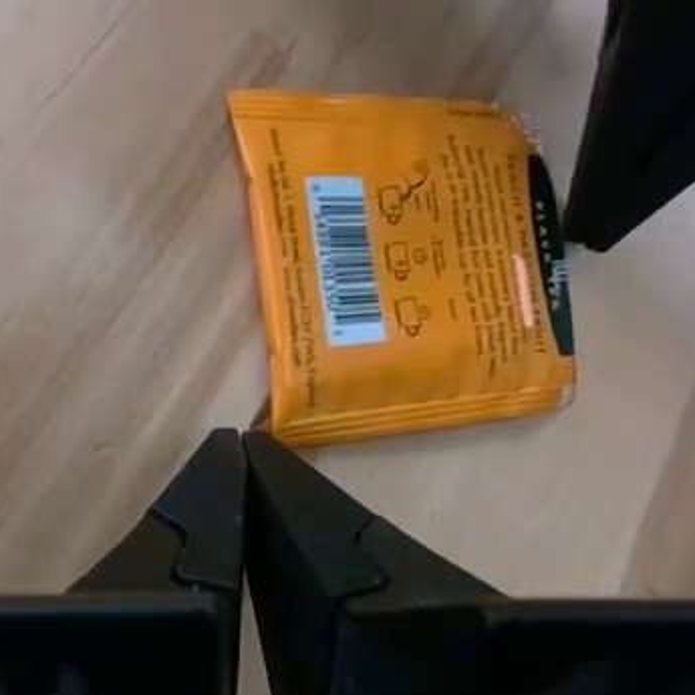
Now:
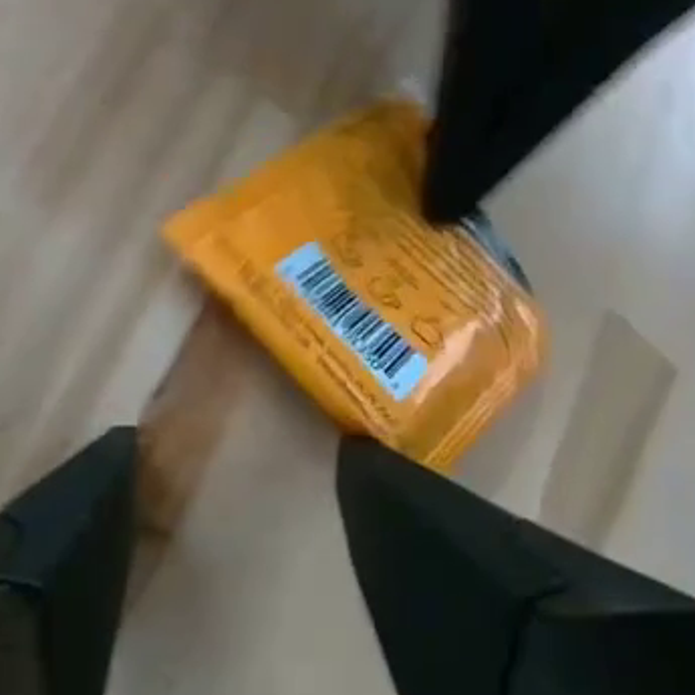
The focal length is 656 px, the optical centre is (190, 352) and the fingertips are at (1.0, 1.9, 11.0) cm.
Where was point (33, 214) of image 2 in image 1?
[146, 242]
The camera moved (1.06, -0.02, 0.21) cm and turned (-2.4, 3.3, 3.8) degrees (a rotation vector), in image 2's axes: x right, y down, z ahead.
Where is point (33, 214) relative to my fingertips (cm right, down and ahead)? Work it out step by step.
In image 1: (146, 242)
Lens distortion: small
Corrected for the turn = (146, 242) rotated by (2.4, -3.3, -3.8) degrees = (99, 217)
Shift in x = 99 - 33 = 66 px
Pixels from centre = 99 - 190 = -91 px
Depth = (focal length * move right - pixels from centre * move ahead) / shift = (656 * 1.06 - (-91) * 0.21) / 66 = (695.36 - (-19.11)) / 66 = 714.47 / 66 = 10.8 cm
Right of the camera = (x - centre x) * depth / focal length = (33 - 190) * 10.8 / 656 = -2.6 cm
Down from the camera = (y - centre y) * depth / focal length = (214 - 352) * 10.8 / 656 = -2.3 cm
Offset = (right, down, depth) - fingertips = (-2.6, -2.3, 10.8) - (1.0, 1.9, 11.0) = (-3.6, -4.2, -0.2) cm
Between the fingers? no
